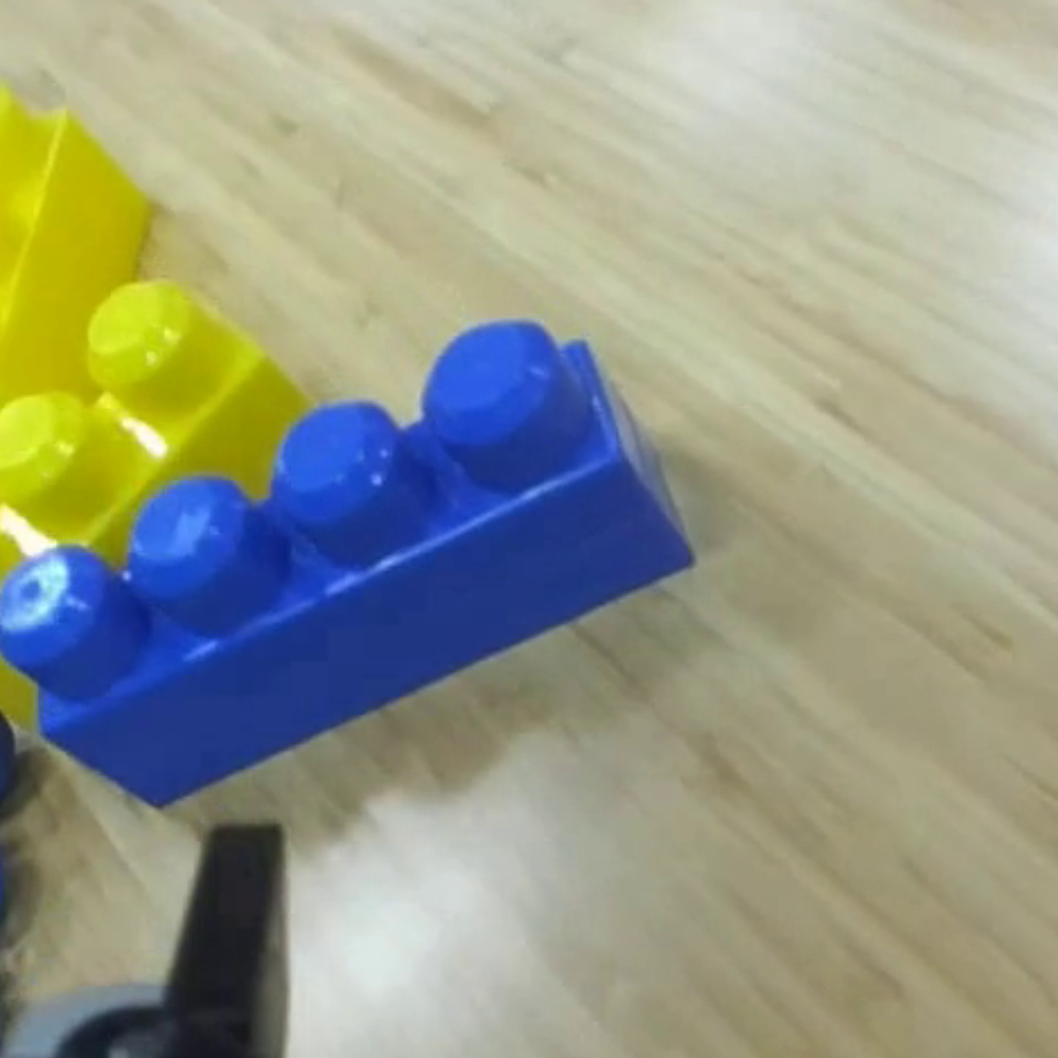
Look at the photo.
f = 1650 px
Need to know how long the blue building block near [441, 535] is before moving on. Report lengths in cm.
12.0cm
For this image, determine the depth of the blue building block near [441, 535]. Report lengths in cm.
29.4cm
